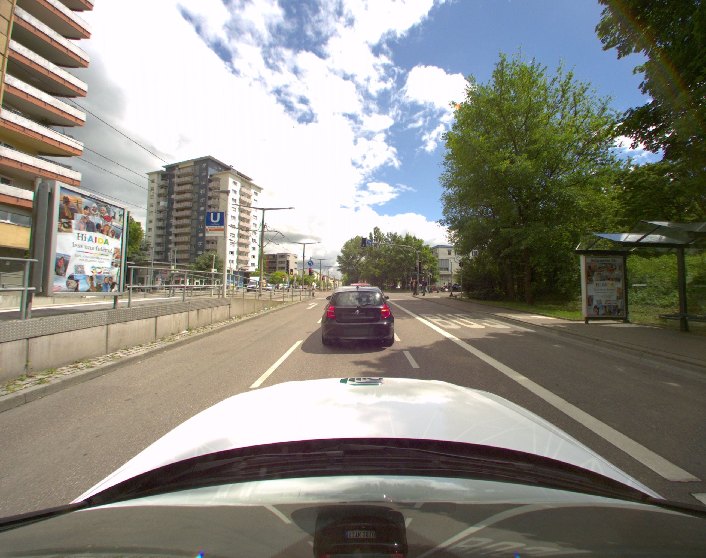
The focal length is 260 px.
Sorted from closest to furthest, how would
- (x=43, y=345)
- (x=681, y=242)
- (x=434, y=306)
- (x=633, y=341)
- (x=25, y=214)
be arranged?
(x=43, y=345) → (x=633, y=341) → (x=681, y=242) → (x=434, y=306) → (x=25, y=214)

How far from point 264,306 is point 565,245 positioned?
16.6 metres

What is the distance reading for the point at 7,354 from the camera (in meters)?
3.66

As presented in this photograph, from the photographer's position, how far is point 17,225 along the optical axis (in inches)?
814

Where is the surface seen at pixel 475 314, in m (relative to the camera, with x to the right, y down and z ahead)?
(5.33, 1.66, 12.01)

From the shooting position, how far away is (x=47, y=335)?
4136 mm

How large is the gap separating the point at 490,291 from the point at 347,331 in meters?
17.0

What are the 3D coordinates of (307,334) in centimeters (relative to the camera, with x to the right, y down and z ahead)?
(-143, 161, 750)

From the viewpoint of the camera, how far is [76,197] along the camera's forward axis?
462 centimetres

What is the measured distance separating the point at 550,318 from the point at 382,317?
7623 millimetres

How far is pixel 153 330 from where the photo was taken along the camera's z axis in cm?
630

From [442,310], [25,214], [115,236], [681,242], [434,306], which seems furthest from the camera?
[25,214]

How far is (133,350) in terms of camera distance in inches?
213

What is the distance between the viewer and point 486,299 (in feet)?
65.5

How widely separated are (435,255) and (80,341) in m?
63.2

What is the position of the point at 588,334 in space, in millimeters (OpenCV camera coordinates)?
(5728, 1404, 6569)

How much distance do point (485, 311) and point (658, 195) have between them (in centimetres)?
2117

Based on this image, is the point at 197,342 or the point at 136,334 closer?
the point at 136,334

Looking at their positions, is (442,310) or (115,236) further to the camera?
(442,310)

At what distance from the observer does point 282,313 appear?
12.9 metres

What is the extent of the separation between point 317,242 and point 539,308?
4463cm

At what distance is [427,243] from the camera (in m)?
57.7

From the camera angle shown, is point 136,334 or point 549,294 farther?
point 549,294
